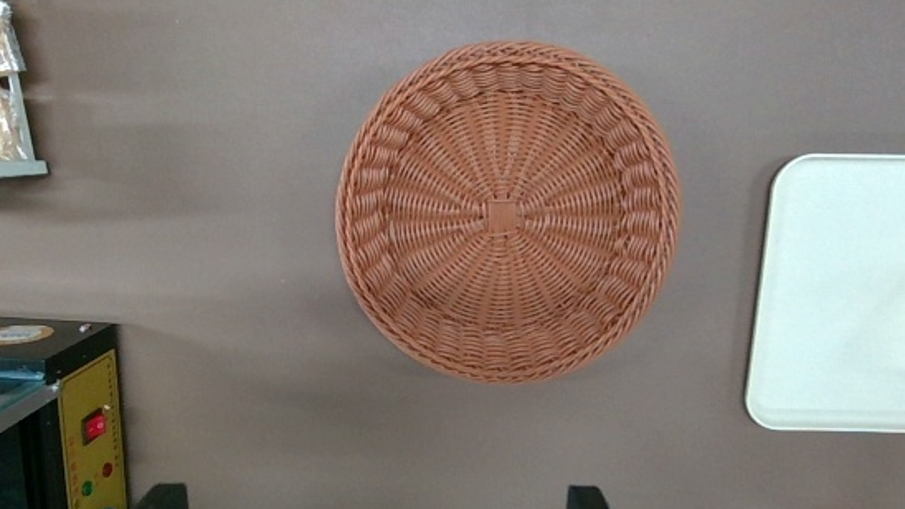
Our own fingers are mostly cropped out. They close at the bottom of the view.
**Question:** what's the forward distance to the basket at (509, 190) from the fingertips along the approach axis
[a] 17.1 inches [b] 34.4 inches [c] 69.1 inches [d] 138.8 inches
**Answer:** [a]

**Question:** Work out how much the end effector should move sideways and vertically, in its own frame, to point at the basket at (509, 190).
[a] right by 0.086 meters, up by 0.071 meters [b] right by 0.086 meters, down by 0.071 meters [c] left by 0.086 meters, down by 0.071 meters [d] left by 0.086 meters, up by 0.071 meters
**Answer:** [a]

